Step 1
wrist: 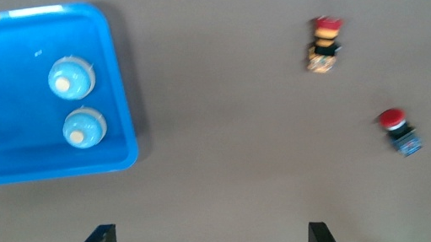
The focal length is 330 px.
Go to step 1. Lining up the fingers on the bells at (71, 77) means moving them 0.218 m left and 0.071 m up.
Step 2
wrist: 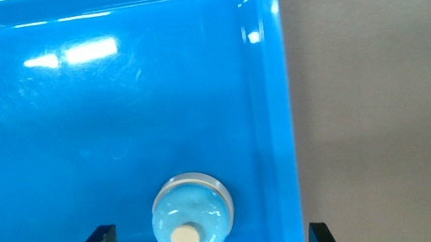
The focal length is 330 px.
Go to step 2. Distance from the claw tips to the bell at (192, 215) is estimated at 0.065 m.
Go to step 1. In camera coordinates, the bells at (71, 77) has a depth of 0.465 m.
